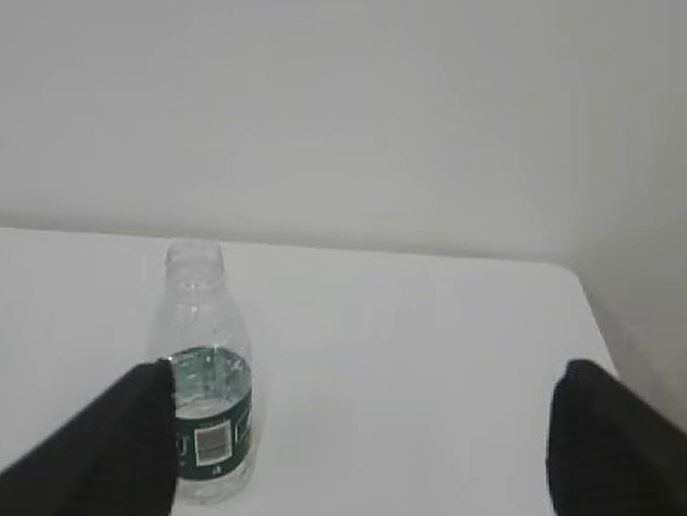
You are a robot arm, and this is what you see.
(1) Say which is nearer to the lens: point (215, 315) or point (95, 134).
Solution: point (215, 315)
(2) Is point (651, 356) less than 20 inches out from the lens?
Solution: no
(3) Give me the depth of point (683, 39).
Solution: roughly 22 inches
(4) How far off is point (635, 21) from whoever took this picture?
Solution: roughly 22 inches
